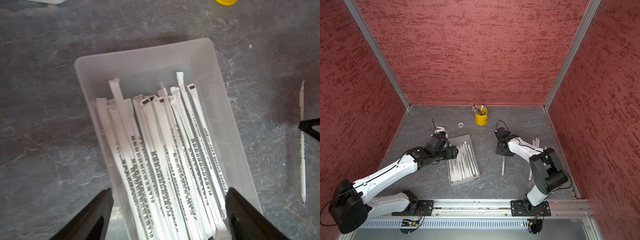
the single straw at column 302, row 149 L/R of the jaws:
right
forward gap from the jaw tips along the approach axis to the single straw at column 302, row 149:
18cm
